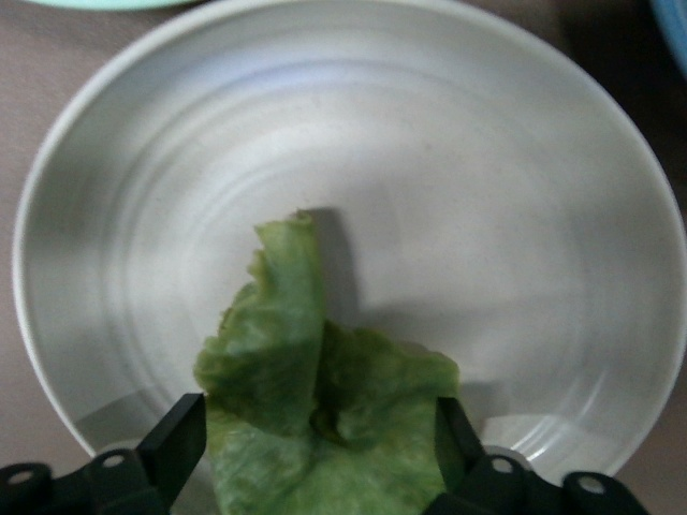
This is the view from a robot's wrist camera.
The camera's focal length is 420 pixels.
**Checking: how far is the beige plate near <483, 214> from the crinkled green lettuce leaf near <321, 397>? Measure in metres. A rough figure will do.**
Taking depth into account, the beige plate near <483, 214> and the crinkled green lettuce leaf near <321, 397> are 0.08 m apart.

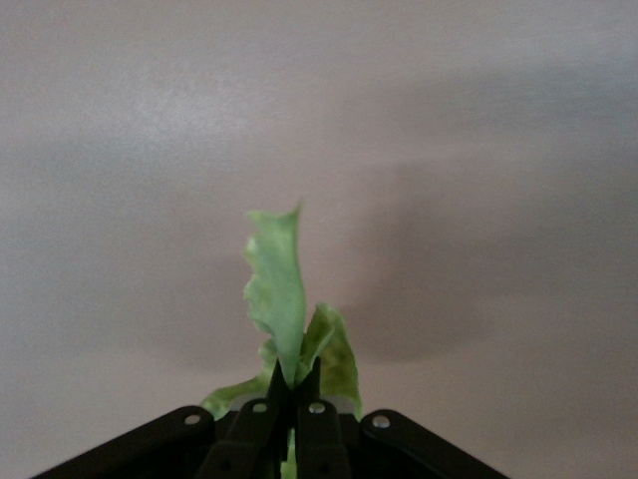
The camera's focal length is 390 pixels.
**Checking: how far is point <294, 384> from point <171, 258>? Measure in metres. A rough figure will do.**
Taking depth into account, point <294, 384> and point <171, 258> are 0.16 m apart.

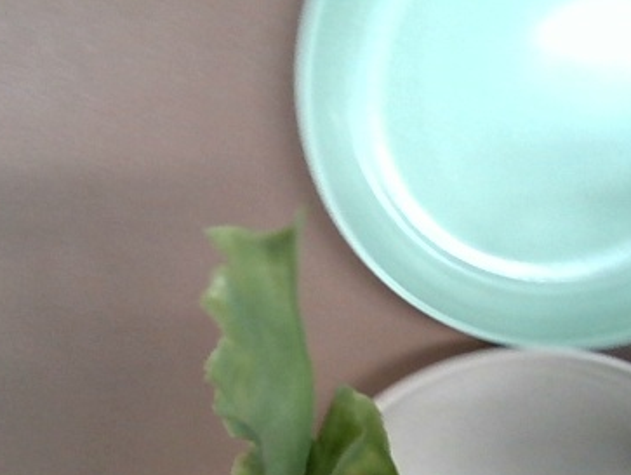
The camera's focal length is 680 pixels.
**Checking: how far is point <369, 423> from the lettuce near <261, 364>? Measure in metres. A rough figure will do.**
Taking depth into account, point <369, 423> and the lettuce near <261, 364> are 0.03 m apart.

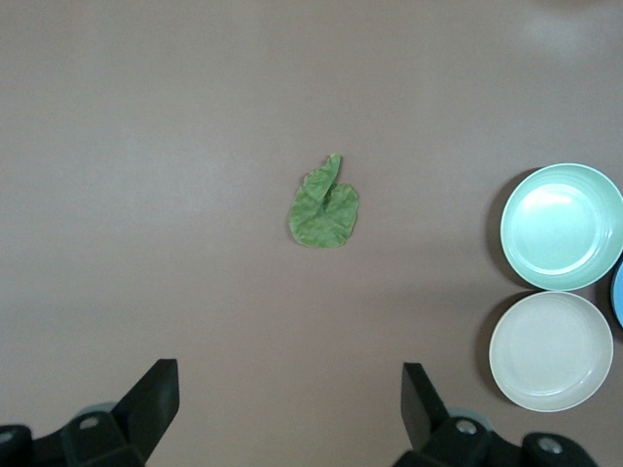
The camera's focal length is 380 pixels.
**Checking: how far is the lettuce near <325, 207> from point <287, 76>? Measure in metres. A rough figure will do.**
Taking depth into account, the lettuce near <325, 207> and point <287, 76> are 0.21 m apart.

